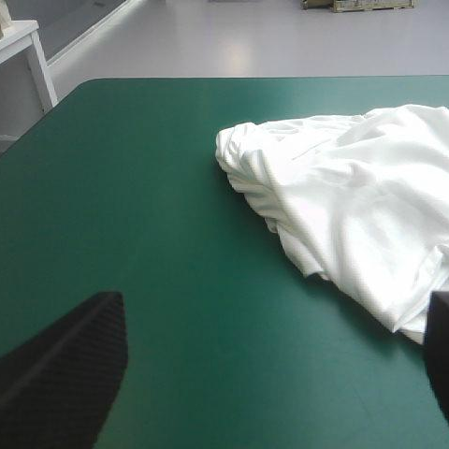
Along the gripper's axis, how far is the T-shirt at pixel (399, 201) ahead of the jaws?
9.9 in
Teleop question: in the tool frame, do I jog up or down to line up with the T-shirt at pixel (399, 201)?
down
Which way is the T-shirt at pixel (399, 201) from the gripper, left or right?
right
